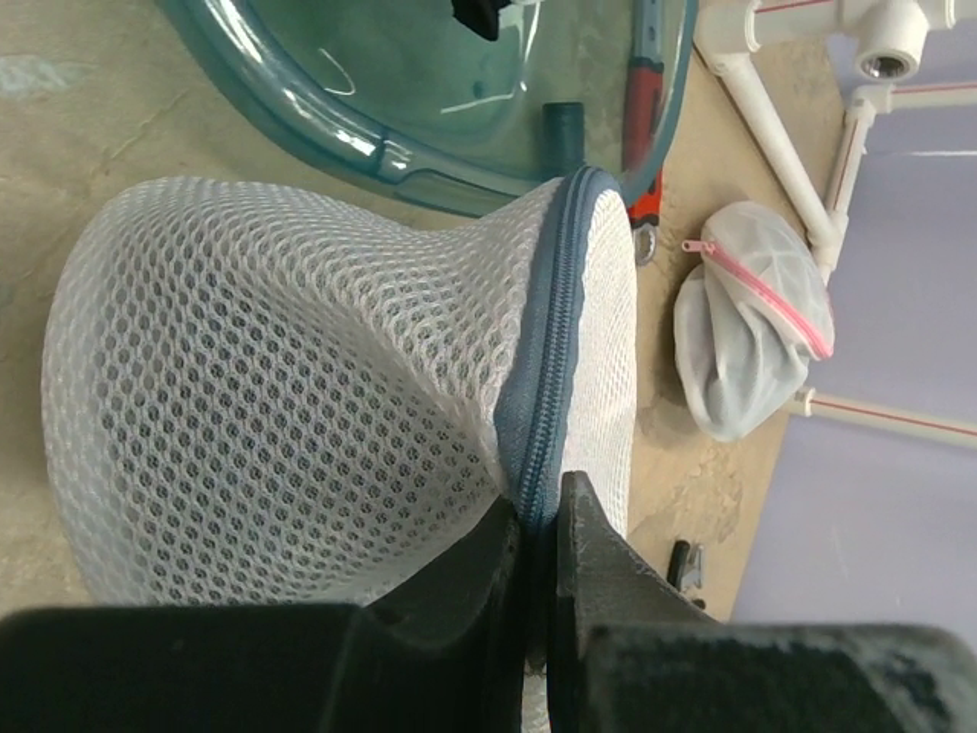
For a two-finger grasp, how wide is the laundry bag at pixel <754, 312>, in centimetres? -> 13 cm
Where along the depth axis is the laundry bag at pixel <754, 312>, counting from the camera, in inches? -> 18 in
